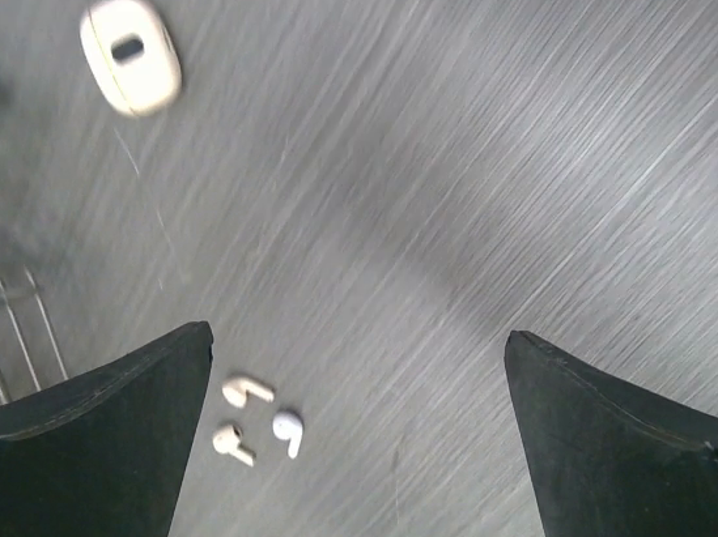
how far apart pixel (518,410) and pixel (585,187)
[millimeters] ~153 mm
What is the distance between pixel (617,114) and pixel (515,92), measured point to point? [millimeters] ~48 mm
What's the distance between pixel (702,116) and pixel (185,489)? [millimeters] ~381 mm
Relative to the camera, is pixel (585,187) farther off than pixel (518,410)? yes
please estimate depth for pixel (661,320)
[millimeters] ~257 mm
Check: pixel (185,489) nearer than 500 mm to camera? yes
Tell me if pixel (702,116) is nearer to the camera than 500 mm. yes
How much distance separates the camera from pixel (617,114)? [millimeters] ~238 mm
